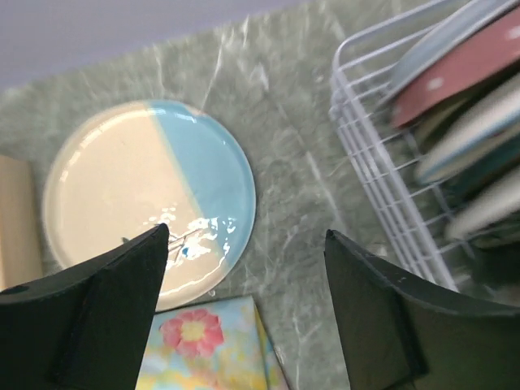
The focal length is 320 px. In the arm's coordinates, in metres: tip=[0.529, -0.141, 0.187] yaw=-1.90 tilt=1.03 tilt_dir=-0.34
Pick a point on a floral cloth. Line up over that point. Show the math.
Floral cloth: at (214, 345)
Spot straight below the gripper: (250, 240)
Offset right in the picture ≈ -0.028 m
Offset up in the picture ≈ -0.090 m
Picture right, in the arm's axes = (cos(yaw), sin(yaw)) = (cos(-1.90), sin(-1.90)) = (-0.323, -0.946)
Picture up, in the arm's axes = (-sin(yaw), cos(yaw)) = (0.946, -0.323)
Move = offset right * picture right + offset up * picture up = -0.028 * (-0.323, -0.946) + (-0.090) * (0.946, -0.323) = (-0.076, 0.056) m
New position = tip + move = (0.529, -0.141) + (-0.076, 0.056) = (0.453, -0.085) m
Length of the move = sqrt((-0.076)^2 + 0.056^2) = 0.094 m
Lined up before moving (within 0.02 m)? 0.094 >= 0.02, so no
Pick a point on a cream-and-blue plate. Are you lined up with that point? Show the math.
Cream-and-blue plate: at (147, 164)
Spot straight below the gripper: (250, 240)
Offset right in the picture ≈ -0.107 m
Offset up in the picture ≈ 0.074 m
Picture right, in the arm's axes = (cos(yaw), sin(yaw)) = (cos(-1.90), sin(-1.90)) = (-0.323, -0.946)
Picture up, in the arm's axes = (-sin(yaw), cos(yaw)) = (0.946, -0.323)
Move = offset right * picture right + offset up * picture up = -0.107 * (-0.323, -0.946) + 0.074 * (0.946, -0.323) = (0.105, 0.077) m
New position = tip + move = (0.529, -0.141) + (0.105, 0.077) = (0.634, -0.064) m
Length of the move = sqrt(0.105^2 + 0.077^2) = 0.130 m
Lined up (within 0.02 m)? 0.130 >= 0.02, so no
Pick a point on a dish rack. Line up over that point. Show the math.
Dish rack: at (414, 213)
Spot straight below the gripper: (250, 240)
Offset right in the picture ≈ 0.114 m
Offset up in the picture ≈ 0.019 m
Picture right, in the arm's axes = (cos(yaw), sin(yaw)) = (cos(-1.90), sin(-1.90)) = (-0.323, -0.946)
Picture up, in the arm's axes = (-sin(yaw), cos(yaw)) = (0.946, -0.323)
Move = offset right * picture right + offset up * picture up = 0.114 * (-0.323, -0.946) + 0.019 * (0.946, -0.323) = (-0.019, -0.114) m
New position = tip + move = (0.529, -0.141) + (-0.019, -0.114) = (0.510, -0.255) m
Length of the move = sqrt((-0.019)^2 + (-0.114)^2) = 0.116 m
Lined up before moving (within 0.02 m)? 0.116 >= 0.02, so no
